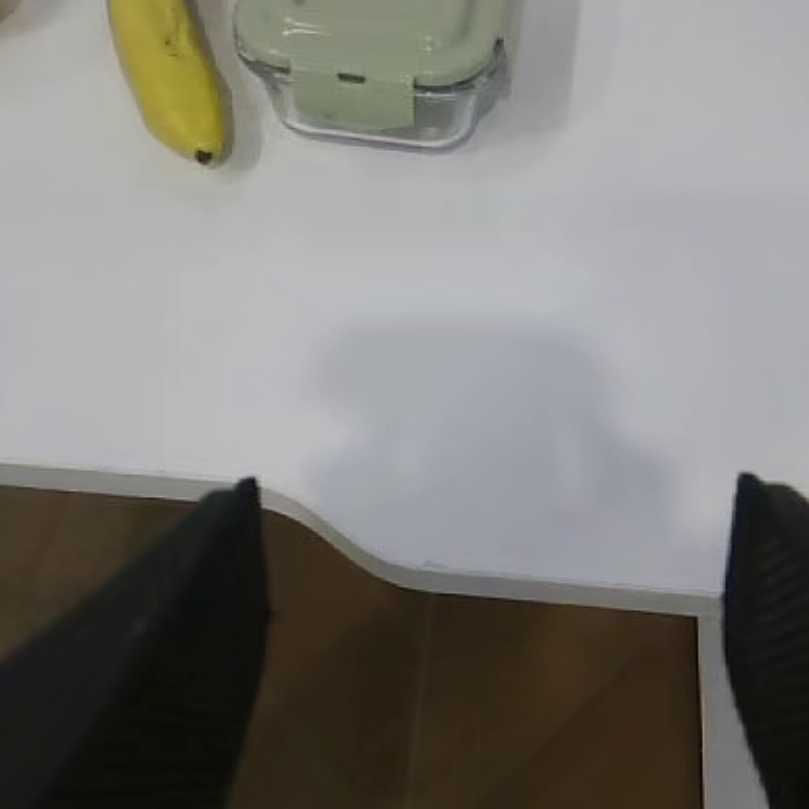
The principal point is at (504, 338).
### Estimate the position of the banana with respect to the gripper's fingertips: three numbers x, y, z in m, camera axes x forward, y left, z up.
(0.305, 0.139, 0.156)

